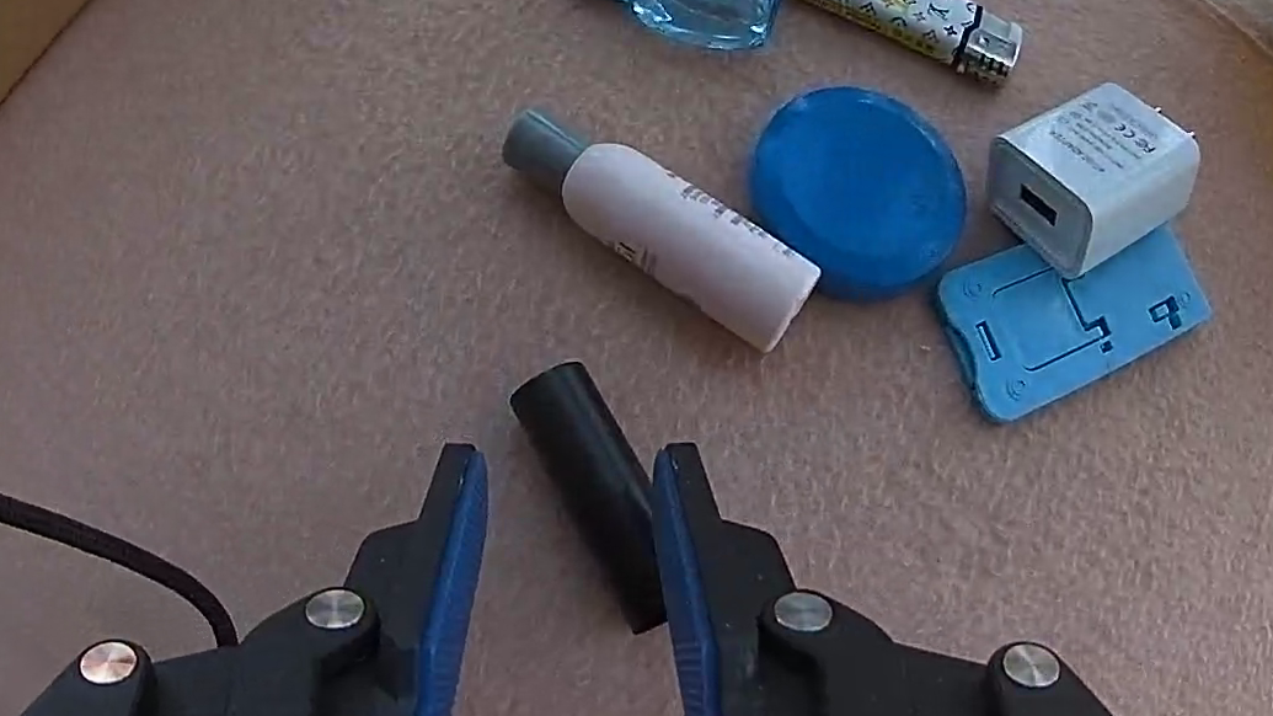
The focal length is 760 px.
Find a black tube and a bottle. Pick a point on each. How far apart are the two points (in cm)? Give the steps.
Black tube: pixel (560, 406), depth ≈ 13.9 cm
Bottle: pixel (696, 245), depth ≈ 14.7 cm
Difference in the image plane ≈ 4.0 cm
Depth difference = 14.7 − 13.9 = 0.8 cm
Total distance = √(difference in the image plane² + depth difference²) = √(4.0² + 0.8²) = 4.1 cm
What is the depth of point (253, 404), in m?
0.158
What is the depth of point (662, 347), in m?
0.158
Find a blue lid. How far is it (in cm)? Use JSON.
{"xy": [854, 179], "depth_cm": 15.6}
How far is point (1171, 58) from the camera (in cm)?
18.2
